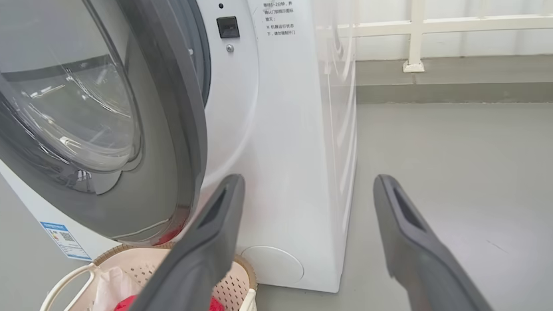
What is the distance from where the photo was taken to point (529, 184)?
763mm

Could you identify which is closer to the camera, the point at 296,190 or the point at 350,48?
the point at 296,190

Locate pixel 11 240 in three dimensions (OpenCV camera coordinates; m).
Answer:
(-0.728, 0.233, 0.919)

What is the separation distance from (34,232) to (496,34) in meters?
1.753

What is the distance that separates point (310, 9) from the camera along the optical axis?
0.324 meters

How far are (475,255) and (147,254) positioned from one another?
2.086 ft

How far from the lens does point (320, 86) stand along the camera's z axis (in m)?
0.369

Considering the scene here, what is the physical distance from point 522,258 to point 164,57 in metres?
0.724

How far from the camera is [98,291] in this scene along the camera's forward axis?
57.2 centimetres

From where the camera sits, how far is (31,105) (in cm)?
49.8

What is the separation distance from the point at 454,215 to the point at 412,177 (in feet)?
0.532

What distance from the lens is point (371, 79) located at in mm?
1256

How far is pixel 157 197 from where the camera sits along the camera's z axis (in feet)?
1.179

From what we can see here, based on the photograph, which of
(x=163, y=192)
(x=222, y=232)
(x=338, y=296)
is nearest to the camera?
(x=222, y=232)

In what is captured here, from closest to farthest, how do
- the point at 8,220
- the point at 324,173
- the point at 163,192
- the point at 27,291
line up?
the point at 163,192 < the point at 324,173 < the point at 27,291 < the point at 8,220

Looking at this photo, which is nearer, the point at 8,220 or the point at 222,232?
the point at 222,232

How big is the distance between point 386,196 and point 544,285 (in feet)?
2.231

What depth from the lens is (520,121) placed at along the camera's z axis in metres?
0.997

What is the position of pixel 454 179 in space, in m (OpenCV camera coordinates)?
(0.472, 0.062, 0.826)

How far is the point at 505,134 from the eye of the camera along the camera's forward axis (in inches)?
37.64

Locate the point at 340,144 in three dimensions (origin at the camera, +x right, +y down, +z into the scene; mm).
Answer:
(112, -19, 563)

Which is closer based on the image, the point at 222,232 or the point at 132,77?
the point at 222,232

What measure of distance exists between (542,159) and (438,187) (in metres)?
0.323
